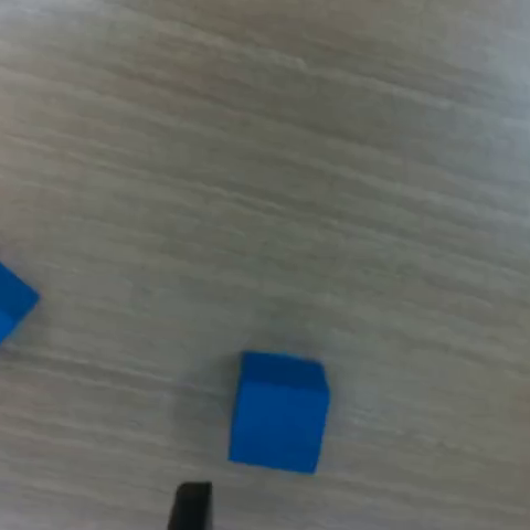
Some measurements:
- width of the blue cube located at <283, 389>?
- Close to 2.6 cm.
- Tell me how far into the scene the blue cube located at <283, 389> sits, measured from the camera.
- It's about 18.9 cm away.
